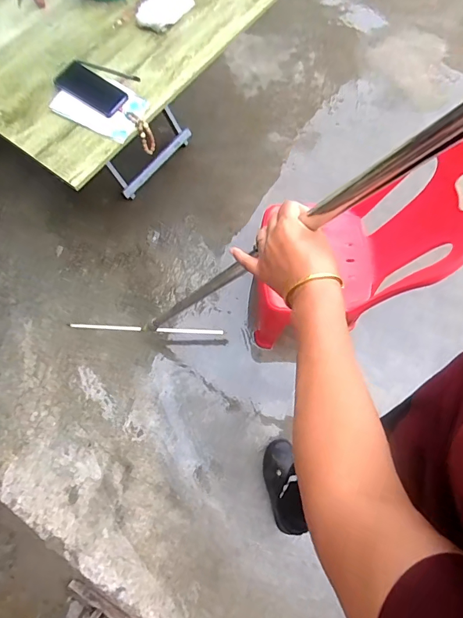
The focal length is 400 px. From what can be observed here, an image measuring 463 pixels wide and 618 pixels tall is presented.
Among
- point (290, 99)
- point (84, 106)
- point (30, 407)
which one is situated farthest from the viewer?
point (290, 99)

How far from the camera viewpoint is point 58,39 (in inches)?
41.20

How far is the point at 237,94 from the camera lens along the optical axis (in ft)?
5.654

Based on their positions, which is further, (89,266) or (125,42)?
(89,266)

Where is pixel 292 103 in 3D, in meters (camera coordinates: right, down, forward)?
(0.266, -0.884, 1.767)

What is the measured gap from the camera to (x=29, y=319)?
1348 millimetres

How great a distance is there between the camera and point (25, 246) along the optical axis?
4.780ft

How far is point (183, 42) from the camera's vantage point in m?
1.108

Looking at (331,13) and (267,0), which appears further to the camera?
(331,13)

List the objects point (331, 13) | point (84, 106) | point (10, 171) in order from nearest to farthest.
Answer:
point (84, 106)
point (10, 171)
point (331, 13)

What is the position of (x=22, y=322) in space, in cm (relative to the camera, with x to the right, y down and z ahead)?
(-68.0, 4.8, 134.6)

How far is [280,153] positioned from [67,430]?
1297mm

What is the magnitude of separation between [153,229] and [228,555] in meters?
1.106

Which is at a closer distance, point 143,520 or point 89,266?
point 143,520

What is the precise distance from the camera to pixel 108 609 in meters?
1.061

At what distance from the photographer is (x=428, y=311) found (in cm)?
139.5

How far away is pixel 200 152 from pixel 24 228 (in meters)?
0.712

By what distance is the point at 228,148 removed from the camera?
1659 mm

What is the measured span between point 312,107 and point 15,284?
1.374m

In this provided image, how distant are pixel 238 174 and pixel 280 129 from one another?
0.927ft

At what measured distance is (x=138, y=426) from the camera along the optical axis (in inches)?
49.29

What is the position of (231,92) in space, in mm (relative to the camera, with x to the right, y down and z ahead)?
(5, -895, 1719)

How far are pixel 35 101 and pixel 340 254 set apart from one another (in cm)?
85.5
